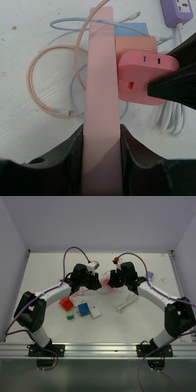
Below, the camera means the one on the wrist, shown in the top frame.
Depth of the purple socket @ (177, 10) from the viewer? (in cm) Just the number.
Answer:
30.6
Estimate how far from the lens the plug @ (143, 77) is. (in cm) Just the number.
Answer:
14.1
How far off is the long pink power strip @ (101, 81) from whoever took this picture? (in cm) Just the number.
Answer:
13.3
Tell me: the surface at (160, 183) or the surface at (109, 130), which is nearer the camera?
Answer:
surface at (160, 183)
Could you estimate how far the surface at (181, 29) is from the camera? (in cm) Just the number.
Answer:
32.6
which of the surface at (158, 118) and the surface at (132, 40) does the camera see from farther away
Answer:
surface at (158, 118)
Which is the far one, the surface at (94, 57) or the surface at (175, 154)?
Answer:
surface at (175, 154)
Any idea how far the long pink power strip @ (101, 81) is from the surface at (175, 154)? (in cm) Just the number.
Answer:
25.9
